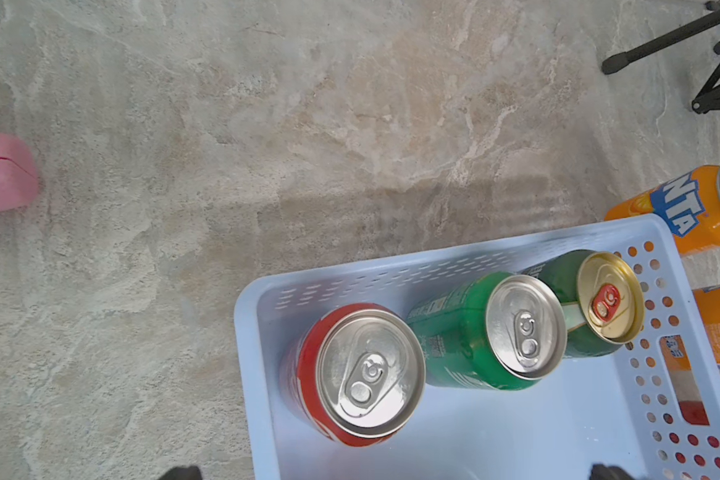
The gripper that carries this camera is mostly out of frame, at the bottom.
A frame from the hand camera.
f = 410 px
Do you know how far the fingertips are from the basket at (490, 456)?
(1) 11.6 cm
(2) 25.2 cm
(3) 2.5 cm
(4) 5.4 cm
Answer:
2
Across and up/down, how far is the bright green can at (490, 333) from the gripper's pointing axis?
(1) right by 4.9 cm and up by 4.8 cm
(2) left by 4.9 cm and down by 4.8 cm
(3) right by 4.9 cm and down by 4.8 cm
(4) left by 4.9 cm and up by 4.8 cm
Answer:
3
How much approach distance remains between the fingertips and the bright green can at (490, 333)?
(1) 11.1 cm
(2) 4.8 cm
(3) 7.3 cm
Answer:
1
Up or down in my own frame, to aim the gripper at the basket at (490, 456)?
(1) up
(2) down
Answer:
2
